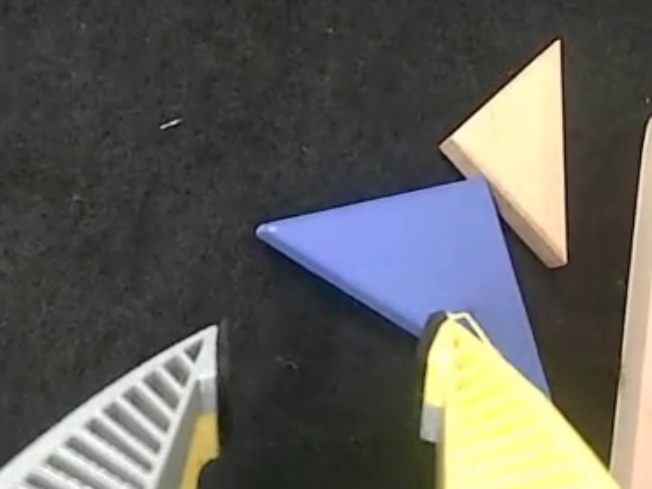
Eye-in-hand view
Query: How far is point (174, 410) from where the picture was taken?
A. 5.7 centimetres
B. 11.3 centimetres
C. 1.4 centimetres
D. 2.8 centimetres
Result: B. 11.3 centimetres
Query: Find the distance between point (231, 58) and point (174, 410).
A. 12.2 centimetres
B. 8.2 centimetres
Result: B. 8.2 centimetres
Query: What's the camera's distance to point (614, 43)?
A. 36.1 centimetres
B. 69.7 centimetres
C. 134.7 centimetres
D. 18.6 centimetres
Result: D. 18.6 centimetres
